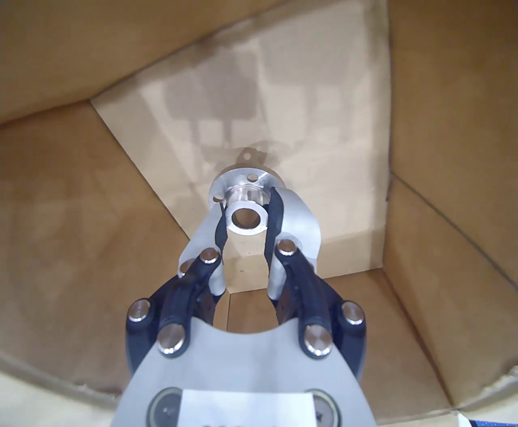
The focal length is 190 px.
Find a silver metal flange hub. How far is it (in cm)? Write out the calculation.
Position in the image: (241, 189)
Endpoints: (212, 184), (263, 206)
Size in the image = √((263 − 212)² + (206 − 184)²) = 56 px
True size ≈ 3.6 cm
Depth = focal length × true size / size in the image = 190 × 3.6 / 56 = 12.2 cm
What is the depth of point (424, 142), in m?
0.12
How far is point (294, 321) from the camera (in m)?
0.06
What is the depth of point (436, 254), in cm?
13.2
